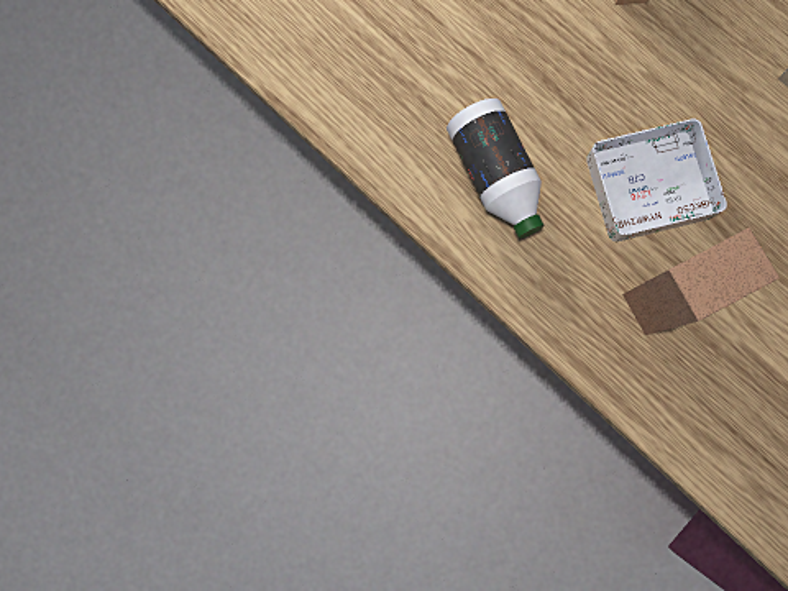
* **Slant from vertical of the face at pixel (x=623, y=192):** 90 degrees
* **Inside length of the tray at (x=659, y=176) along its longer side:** 119 millimetres
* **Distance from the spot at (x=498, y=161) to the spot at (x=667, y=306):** 219 millimetres
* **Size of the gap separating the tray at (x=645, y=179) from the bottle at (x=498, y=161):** 64 millimetres
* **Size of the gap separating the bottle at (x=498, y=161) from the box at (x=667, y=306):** 112 millimetres
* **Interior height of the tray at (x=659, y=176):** 31 millimetres
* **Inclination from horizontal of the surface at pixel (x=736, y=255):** 0 degrees
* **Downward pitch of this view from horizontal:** 80 degrees
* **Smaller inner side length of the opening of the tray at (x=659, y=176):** 103 millimetres
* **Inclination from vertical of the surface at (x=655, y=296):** 0 degrees
